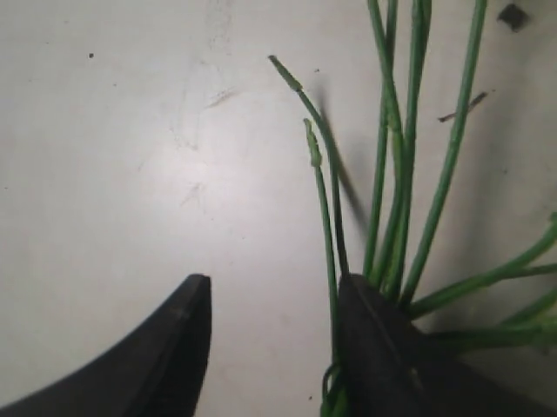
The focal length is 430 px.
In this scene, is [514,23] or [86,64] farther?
[86,64]

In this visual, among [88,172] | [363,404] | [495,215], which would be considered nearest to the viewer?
[363,404]

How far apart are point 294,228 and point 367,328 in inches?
3.54

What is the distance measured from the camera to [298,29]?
0.604 feet

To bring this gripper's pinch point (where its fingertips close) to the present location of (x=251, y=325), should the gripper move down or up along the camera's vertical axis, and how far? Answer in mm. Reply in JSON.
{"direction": "down", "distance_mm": 25}

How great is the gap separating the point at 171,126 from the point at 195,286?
12.9 cm

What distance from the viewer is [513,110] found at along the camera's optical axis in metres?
0.140

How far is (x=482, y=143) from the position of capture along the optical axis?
143mm

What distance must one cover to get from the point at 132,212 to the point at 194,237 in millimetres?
45

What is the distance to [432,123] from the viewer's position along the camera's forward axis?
6.04 inches

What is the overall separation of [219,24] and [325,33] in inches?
2.27

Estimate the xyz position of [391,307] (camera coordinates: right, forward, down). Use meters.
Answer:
(0.025, 0.096, 0.026)

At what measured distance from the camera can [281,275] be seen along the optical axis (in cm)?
17.8

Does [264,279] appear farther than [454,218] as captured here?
Yes

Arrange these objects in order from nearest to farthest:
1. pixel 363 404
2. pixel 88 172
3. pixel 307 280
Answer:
pixel 363 404
pixel 307 280
pixel 88 172

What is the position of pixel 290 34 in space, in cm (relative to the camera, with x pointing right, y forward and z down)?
(0.6, 18.6, -6.8)

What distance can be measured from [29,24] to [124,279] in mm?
193

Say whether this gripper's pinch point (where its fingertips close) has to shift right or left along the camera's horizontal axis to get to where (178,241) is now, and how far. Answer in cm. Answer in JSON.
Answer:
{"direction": "left", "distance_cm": 4.7}

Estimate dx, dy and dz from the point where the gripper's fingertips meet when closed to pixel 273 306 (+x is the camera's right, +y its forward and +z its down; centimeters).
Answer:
(-0.1, 5.8, 1.6)

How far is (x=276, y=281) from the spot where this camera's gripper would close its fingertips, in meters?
0.059

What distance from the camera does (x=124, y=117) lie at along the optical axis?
0.775ft

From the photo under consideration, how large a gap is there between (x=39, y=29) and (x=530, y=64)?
0.938ft

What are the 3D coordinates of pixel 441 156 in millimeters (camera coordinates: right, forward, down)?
(57, 149, -12)

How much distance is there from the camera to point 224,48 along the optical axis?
0.203 metres

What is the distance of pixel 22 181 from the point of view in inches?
10.96

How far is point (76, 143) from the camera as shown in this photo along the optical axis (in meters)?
0.256
